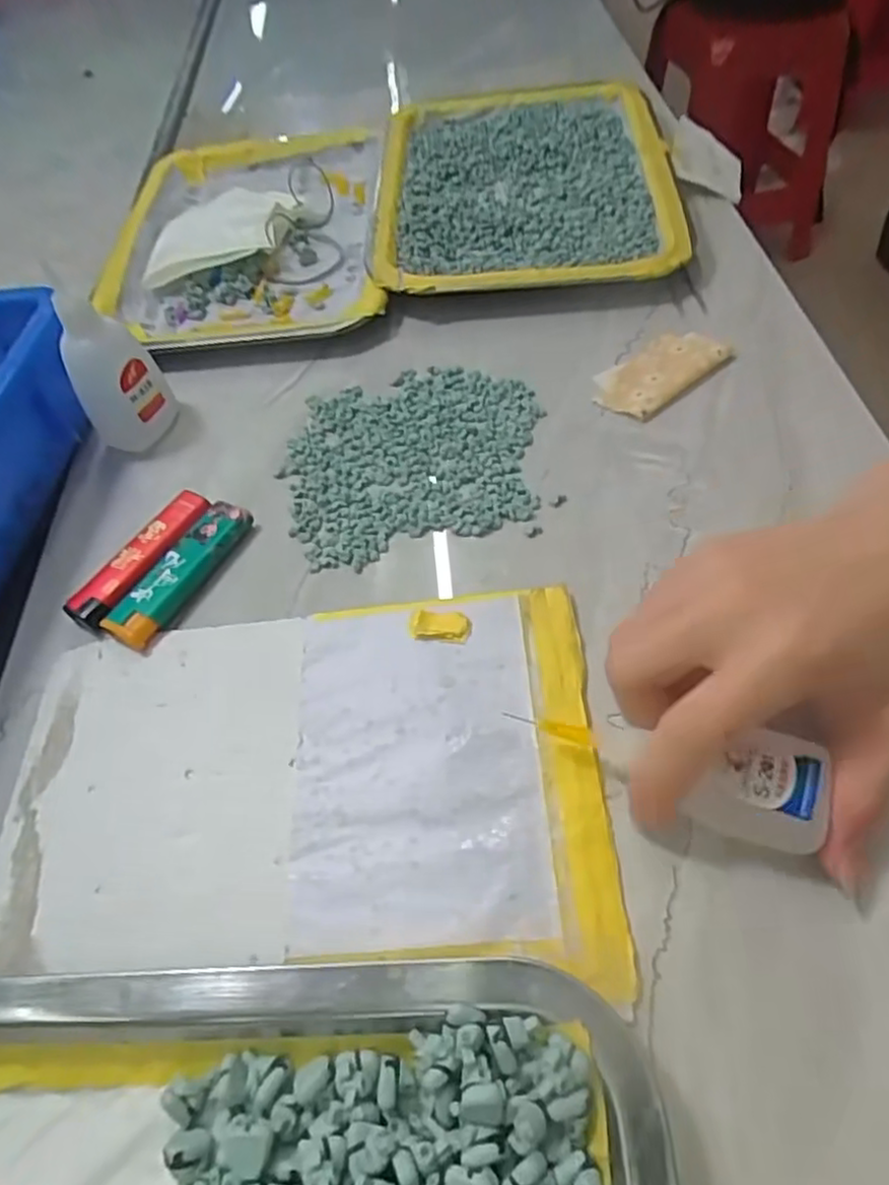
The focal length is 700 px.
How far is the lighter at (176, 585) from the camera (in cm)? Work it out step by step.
Opposite edges: (245, 510), (118, 641)
Real size ≈ 8.2 cm
Size in the image = √((245 - 118)² + (641 - 510)²) = 182 px
Distance from the camera = focal length · real size / size in the image = 700 · 8.2 / 182 = 31.5 cm
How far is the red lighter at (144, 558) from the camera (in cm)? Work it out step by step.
Opposite edges: (194, 493), (75, 622)
Real size ≈ 8.1 cm
Size in the image = √((194 - 75)² + (622 - 493)²) = 176 px
Distance from the camera = focal length · real size / size in the image = 700 · 8.1 / 176 = 32.2 cm
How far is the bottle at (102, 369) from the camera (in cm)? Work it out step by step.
Opposite edges: (44, 261), (141, 454)
Real size ≈ 10.6 cm
Size in the image = √((141 - 44)² + (454 - 261)²) = 216 px
Distance from the camera = focal length · real size / size in the image = 700 · 10.6 / 216 = 34.4 cm
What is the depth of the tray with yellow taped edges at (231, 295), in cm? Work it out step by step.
Opposite edges: (91, 297), (388, 297)
Real size ≈ 20.0 cm
Size in the image = 388 - 91 = 297 px
Distance from the camera = focal length · real size / size in the image = 700 · 20.0 / 297 = 47.1 cm
